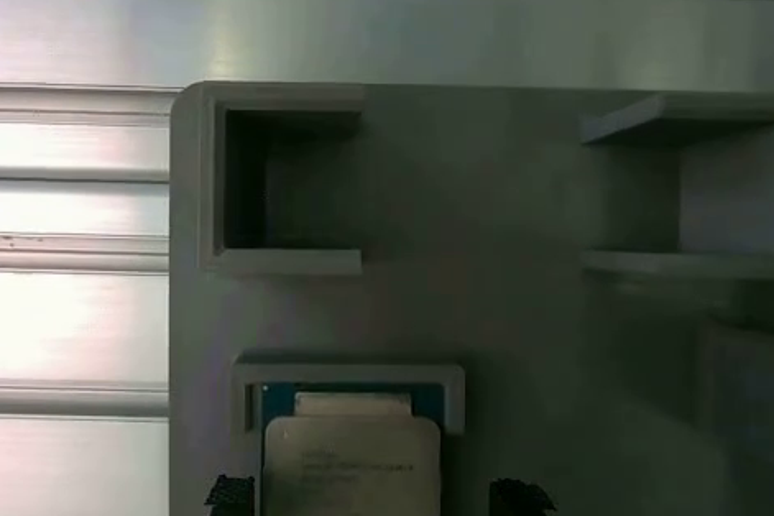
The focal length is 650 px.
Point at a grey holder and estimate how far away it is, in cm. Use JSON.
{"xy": [709, 176], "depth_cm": 15.8}
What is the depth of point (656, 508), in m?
0.175
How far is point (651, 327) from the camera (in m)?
0.173
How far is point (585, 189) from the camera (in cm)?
17.0
